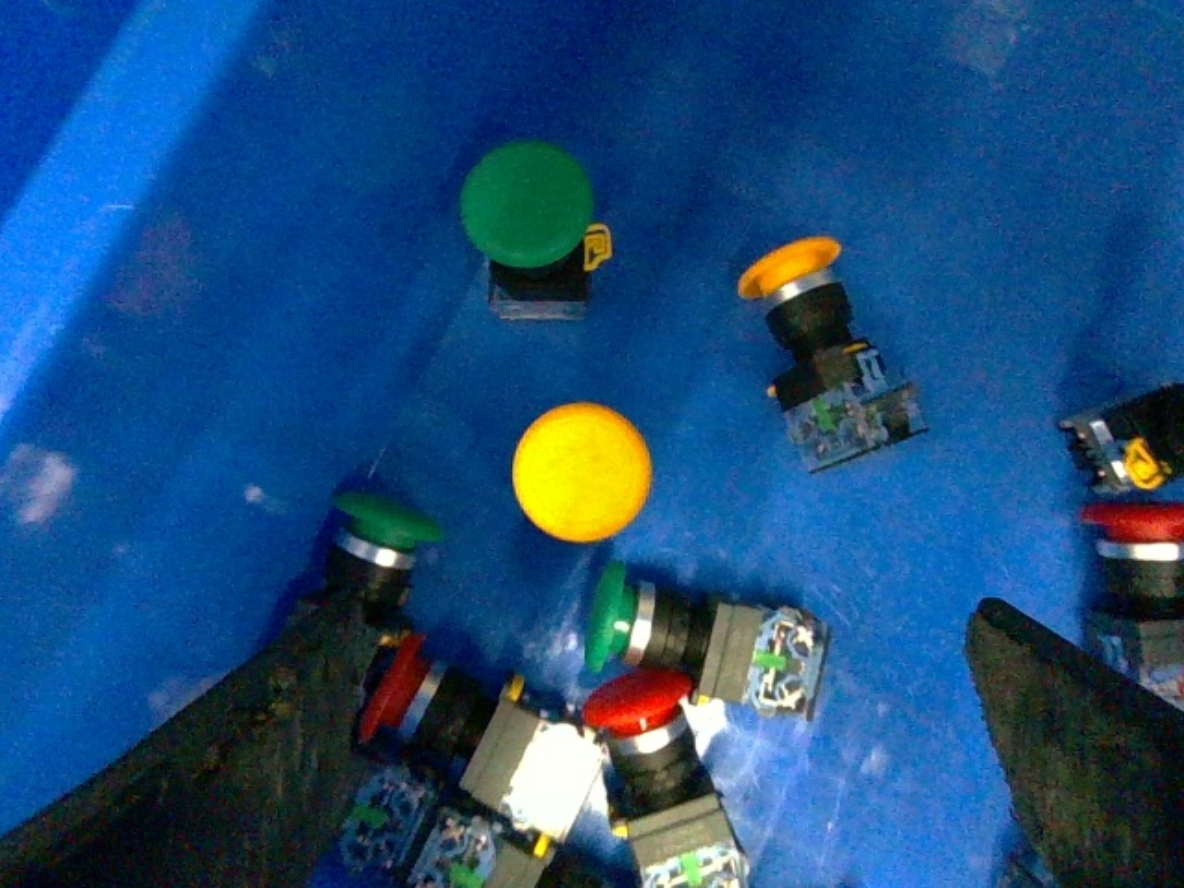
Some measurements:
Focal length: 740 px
1. Set the gripper width for the yellow button: how wide is it, in centimeters? Roughly is fine.
4 centimeters
2. Say the depth of the yellow button. (Unit: centimeters) Roughly is fine.
20 centimeters
